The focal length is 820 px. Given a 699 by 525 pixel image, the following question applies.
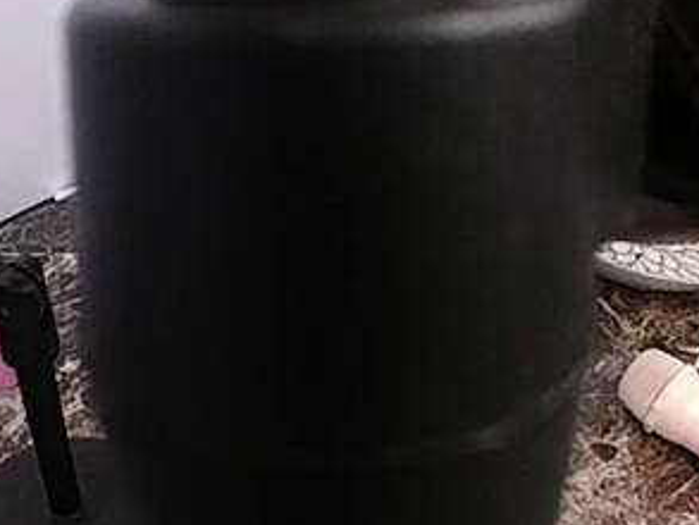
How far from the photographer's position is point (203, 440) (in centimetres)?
3.7

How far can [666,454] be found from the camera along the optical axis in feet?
1.540

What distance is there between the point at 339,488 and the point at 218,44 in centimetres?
2.0

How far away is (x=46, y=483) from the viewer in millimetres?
349

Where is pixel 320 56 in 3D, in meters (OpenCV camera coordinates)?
(-0.001, -0.008, 0.030)

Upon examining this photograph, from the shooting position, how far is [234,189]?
0.105 feet

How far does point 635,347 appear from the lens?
21.92 inches

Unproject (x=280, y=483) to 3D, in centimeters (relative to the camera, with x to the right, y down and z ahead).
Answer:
(-0.3, 1.0, 3.7)

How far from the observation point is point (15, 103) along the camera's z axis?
61.3cm

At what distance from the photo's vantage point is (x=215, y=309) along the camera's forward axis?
0.034 metres

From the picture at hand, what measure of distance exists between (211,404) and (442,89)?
17 mm

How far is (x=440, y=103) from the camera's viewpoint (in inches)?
1.23

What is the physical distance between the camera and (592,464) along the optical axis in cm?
45.9

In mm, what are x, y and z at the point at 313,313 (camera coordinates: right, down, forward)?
(-1, 2, 33)
